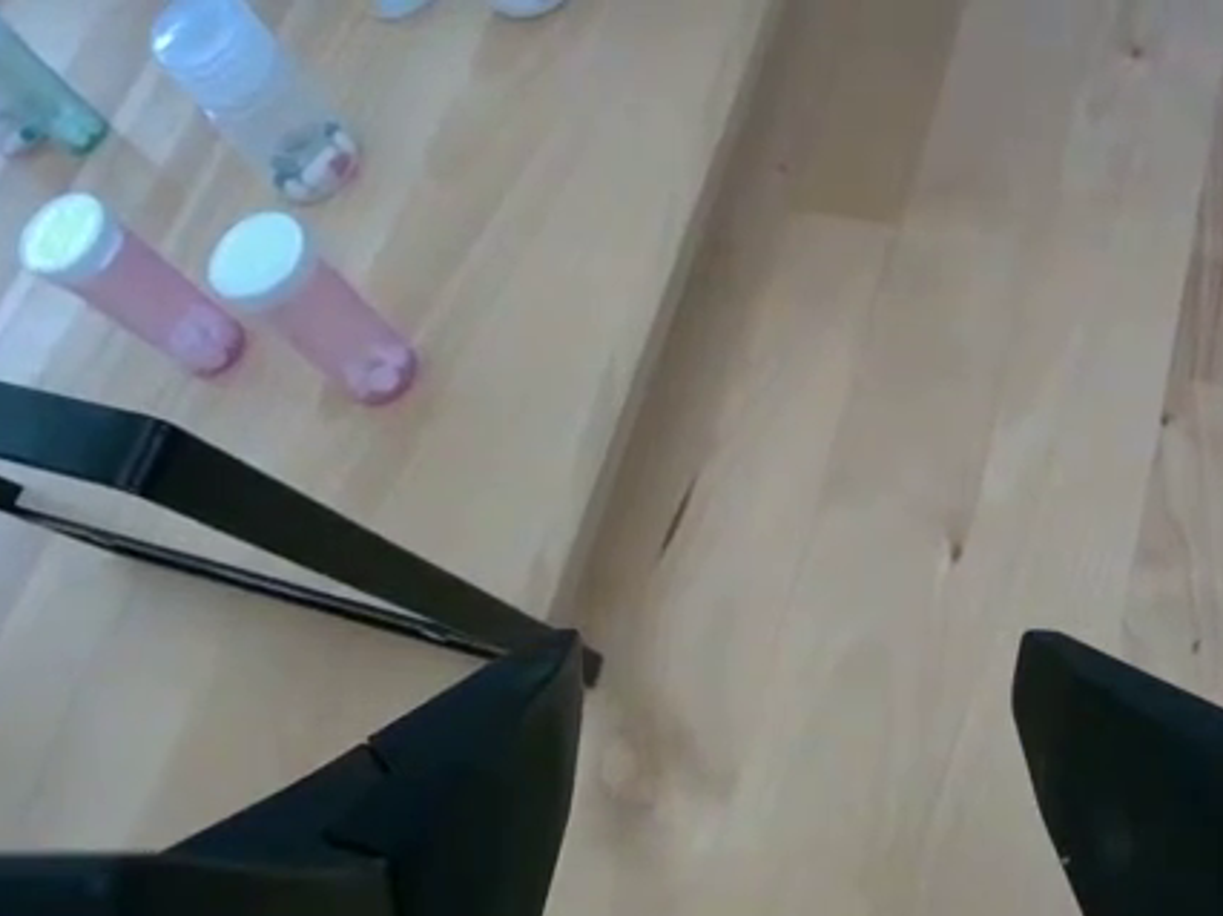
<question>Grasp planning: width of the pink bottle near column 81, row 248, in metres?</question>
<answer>0.023 metres</answer>
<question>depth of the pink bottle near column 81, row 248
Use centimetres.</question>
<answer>25.1 centimetres</answer>
